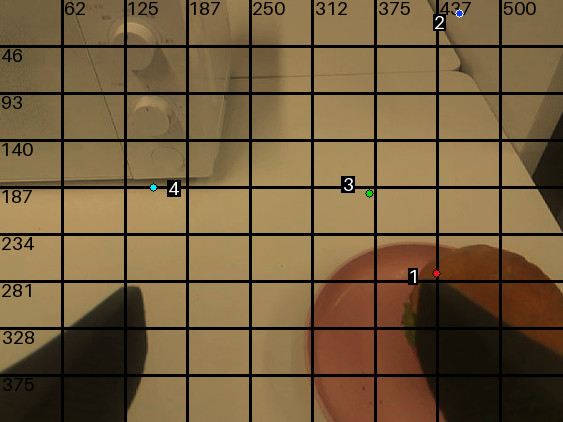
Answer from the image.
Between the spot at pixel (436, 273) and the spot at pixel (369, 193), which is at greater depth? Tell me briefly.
It would be the spot at pixel (369, 193).
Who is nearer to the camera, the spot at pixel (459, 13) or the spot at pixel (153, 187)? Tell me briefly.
Pretty sure it's the spot at pixel (153, 187).
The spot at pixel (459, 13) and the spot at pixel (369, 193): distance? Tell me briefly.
Somewhere around 39.8 cm.
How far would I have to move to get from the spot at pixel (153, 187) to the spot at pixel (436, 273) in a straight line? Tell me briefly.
roughly 33.5 cm
